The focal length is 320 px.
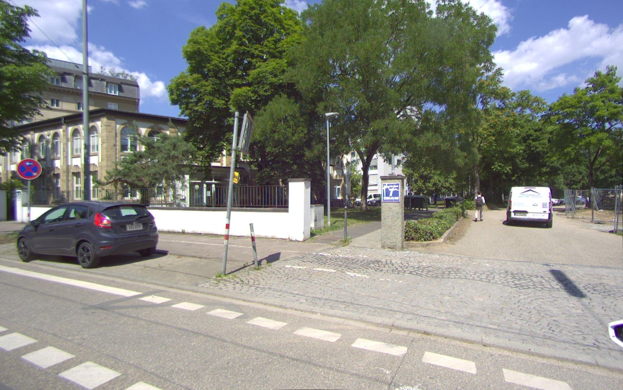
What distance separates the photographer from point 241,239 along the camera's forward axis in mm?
10497

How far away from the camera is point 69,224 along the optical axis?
7273 millimetres

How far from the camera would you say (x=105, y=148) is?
24813mm

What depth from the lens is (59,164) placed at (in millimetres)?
27726

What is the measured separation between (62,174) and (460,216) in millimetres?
31667

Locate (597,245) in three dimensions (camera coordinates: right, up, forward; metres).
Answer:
(8.10, -1.31, 9.14)

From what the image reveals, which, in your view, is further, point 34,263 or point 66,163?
point 66,163

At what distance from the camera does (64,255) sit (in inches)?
327

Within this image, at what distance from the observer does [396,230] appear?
8803mm

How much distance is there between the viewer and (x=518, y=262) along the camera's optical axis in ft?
22.7

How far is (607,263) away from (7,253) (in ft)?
48.8

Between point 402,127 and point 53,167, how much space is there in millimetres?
30120

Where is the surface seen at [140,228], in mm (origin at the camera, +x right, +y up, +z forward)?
(-4229, -726, 7775)

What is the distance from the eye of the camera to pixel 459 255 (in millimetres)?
7713

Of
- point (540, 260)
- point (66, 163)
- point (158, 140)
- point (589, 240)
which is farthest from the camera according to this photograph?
point (66, 163)

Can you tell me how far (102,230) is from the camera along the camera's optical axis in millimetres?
7084

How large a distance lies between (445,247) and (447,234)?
2451mm

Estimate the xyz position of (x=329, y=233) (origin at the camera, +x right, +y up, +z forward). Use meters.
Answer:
(0.55, -1.23, 11.33)

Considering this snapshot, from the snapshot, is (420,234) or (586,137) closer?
(420,234)

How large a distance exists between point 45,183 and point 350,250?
32419 millimetres

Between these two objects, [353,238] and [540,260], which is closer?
[540,260]

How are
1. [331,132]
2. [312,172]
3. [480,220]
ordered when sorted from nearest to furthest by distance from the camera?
[331,132], [480,220], [312,172]

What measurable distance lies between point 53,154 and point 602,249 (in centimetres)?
3712
